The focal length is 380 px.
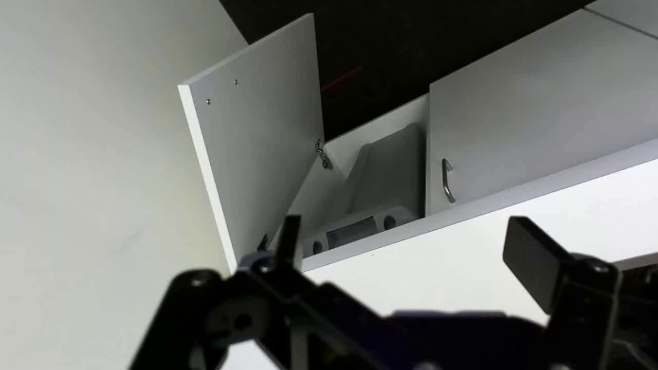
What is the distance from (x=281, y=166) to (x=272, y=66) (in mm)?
244

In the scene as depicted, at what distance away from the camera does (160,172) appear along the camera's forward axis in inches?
29.23

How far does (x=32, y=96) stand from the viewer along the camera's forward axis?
1.866 feet

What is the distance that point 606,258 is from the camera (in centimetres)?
51.8

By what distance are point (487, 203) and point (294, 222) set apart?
0.450 metres

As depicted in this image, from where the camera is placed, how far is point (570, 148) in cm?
55.2

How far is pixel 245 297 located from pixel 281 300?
1.8 cm

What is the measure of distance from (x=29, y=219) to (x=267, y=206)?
1.468 ft

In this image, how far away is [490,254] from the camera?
1.783 ft

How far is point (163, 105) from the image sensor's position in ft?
2.674

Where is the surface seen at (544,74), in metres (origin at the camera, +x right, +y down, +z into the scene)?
(0.458, -0.242, 0.814)

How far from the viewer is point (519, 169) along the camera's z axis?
1.897ft

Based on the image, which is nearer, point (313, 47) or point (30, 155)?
point (30, 155)

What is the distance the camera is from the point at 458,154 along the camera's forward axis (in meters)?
0.722

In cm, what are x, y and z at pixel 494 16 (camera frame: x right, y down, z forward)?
(49.8, -52.4, 116.1)

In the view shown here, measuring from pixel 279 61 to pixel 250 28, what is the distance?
1.801ft

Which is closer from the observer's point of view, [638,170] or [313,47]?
[638,170]

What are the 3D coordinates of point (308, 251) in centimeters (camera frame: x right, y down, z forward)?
(-5.2, 14.0, 81.3)

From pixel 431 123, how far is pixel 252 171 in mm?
450

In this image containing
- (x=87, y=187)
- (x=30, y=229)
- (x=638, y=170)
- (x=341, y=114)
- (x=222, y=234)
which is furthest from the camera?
(x=341, y=114)

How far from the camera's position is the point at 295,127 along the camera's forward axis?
106.4 centimetres

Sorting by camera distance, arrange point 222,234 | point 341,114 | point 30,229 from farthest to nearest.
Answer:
1. point 341,114
2. point 222,234
3. point 30,229
